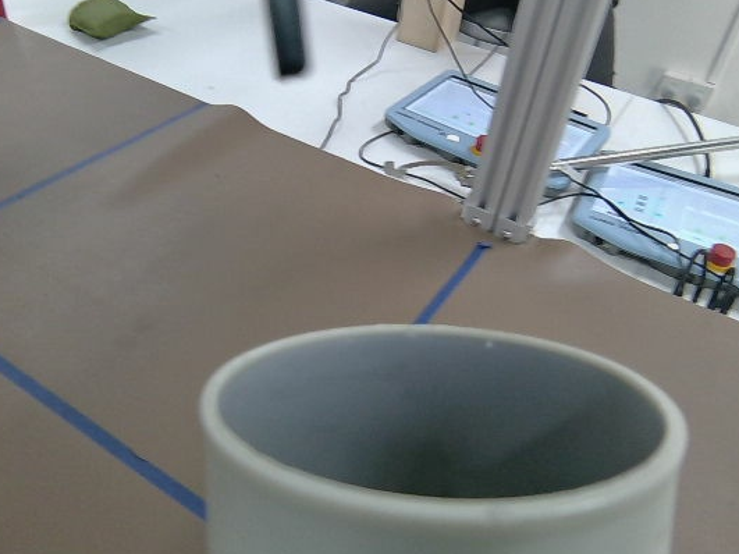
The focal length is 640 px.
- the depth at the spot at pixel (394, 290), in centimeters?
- The camera is 56.4 cm from the spot at pixel (394, 290).
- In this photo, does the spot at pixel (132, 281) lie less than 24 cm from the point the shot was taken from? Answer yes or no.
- No.
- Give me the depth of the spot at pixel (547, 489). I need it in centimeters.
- About 19.5 cm from the camera.
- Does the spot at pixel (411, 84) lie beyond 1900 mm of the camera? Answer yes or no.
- No.
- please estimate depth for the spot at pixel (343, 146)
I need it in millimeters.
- The depth is 947 mm.
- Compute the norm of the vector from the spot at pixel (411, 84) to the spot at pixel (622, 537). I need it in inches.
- About 42.2 in.
